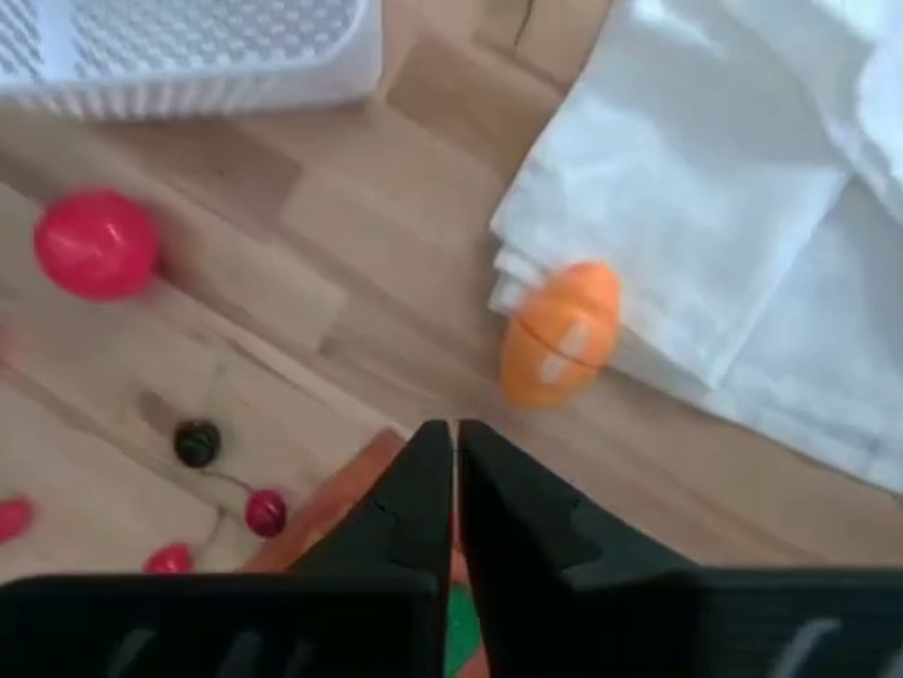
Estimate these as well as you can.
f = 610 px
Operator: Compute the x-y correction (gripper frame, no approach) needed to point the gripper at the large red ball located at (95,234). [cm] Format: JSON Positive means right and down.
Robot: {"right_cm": -15.3, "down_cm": -0.3}
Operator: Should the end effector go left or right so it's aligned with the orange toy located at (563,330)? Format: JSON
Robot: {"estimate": "right"}
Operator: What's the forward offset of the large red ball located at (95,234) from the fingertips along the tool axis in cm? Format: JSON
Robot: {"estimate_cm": 18.4}
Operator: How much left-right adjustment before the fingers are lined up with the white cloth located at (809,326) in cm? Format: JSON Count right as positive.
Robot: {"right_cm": 17.3}
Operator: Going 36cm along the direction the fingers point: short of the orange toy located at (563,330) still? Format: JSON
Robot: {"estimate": false}
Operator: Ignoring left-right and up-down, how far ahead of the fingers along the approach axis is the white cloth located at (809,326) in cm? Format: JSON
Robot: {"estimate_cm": 16.2}
